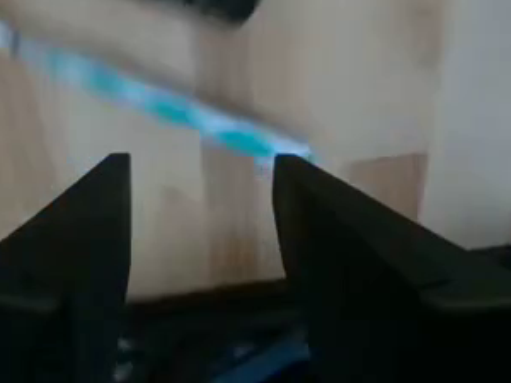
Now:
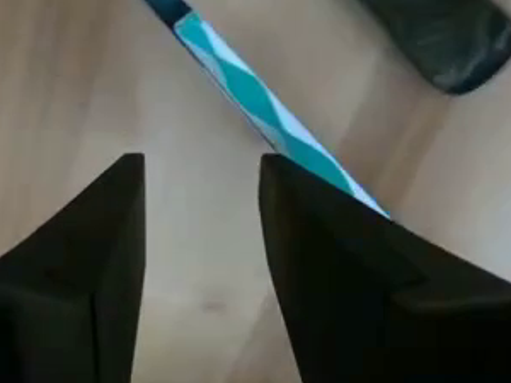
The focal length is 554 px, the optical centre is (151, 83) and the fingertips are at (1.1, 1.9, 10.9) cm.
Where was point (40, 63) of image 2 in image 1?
[3, 110]
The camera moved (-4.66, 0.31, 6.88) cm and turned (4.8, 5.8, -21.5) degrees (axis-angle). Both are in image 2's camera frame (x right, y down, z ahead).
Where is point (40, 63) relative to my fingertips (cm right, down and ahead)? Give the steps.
In image 1: (3, 110)
Lens distortion: small
With the camera's turn undone = (3, 110) rotated by (-4.8, -5.8, 21.5) degrees = (-67, 88)
Parallax in x = -67 − 40 = -107 px
Pixels from centre = -67 − 151 = -218 px
Depth = (focal length × move right − pixels from centre × move ahead) / parallax = (554 × (-4.66) − (-218) × 6.88) / (-107) = (-2581.64 − (-1499.84)) / (-107) = -1081.8 / (-107) = 10.1 cm
Right of the camera = (x − centre x) × depth / focal length = (40 − 151) × 10.1 / 554 = -2.0 cm
Down from the camera = (y − centre y) × depth / focal length = (63 − 83) × 10.1 / 554 = -0.4 cm
From the fingertips = (right, down, depth) − fingertips = (-2.0, -0.4, 10.1) − (1.1, 1.9, 10.9) = (-3.1, -2.3, -0.8) cm
Between the fingers? no
